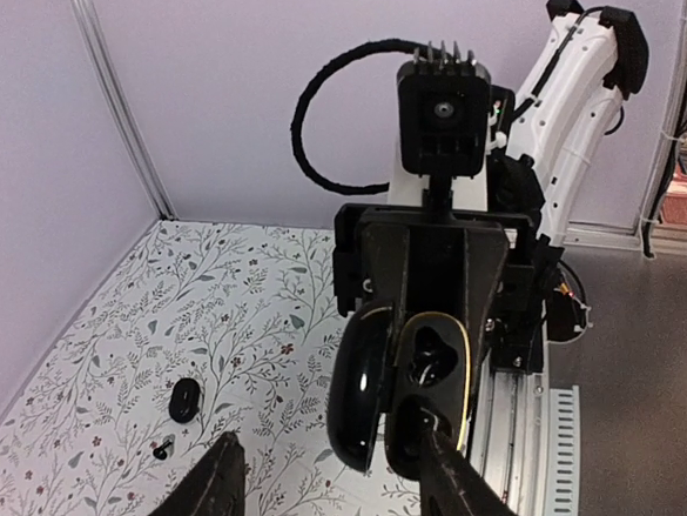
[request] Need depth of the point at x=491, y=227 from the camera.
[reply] 17.2 centimeters
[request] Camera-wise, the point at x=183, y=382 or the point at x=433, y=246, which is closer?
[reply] the point at x=433, y=246
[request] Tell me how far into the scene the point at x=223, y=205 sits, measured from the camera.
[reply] 84.5 centimeters
